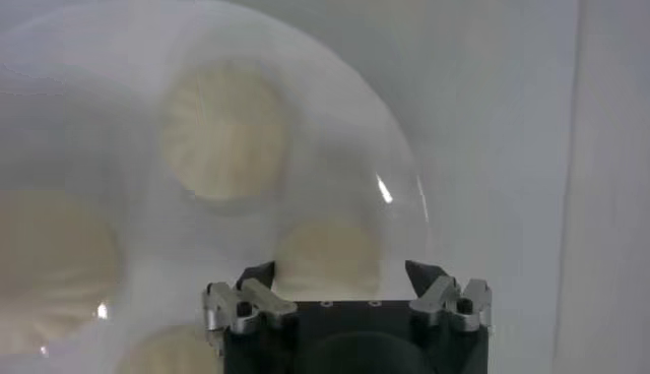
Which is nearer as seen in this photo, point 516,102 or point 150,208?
point 150,208

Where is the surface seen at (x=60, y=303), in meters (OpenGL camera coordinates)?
(-0.152, -0.062, -0.188)

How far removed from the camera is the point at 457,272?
0.966 ft

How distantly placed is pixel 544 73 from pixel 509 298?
227mm

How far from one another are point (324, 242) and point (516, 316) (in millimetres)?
219

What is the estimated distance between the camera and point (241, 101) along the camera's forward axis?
22.1cm

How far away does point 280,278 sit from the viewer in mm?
244

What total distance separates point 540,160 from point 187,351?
13.91 inches

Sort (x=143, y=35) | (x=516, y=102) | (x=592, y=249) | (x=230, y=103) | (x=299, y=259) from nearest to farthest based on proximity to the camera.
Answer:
1. (x=143, y=35)
2. (x=230, y=103)
3. (x=299, y=259)
4. (x=516, y=102)
5. (x=592, y=249)

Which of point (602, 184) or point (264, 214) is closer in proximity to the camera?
point (264, 214)

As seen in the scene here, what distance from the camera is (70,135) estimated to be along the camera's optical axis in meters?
0.19

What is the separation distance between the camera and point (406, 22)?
27.6cm

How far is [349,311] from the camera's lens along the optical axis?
6.24 inches

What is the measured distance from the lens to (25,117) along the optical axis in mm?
177

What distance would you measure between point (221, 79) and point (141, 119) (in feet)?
0.18

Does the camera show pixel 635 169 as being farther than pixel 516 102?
Yes

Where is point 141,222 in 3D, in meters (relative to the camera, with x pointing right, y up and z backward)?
(-0.114, -0.018, -0.203)

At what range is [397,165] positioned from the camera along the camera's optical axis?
0.25m

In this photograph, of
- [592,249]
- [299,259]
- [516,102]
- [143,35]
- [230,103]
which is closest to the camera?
[143,35]

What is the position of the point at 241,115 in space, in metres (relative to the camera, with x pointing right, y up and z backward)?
(-0.057, 0.052, -0.222)

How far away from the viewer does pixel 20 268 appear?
0.18 m

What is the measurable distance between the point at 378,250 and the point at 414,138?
0.320 feet

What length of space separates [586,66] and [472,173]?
0.647 feet
